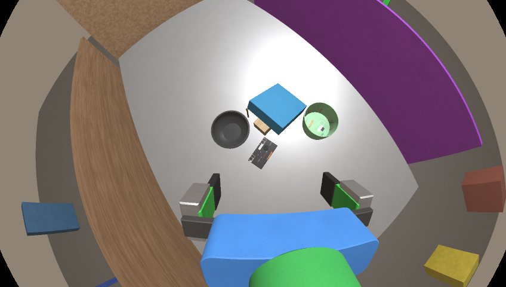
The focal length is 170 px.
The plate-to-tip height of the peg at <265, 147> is 0.008 m.
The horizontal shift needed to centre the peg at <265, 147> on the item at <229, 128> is 0.117 m.
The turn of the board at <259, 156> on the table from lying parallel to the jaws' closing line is 55°.
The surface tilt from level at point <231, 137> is 2°.
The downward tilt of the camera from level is 77°.
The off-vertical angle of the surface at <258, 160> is 90°.
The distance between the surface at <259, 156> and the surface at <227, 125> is 0.142 m.
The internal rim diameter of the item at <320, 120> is 0.102 m.
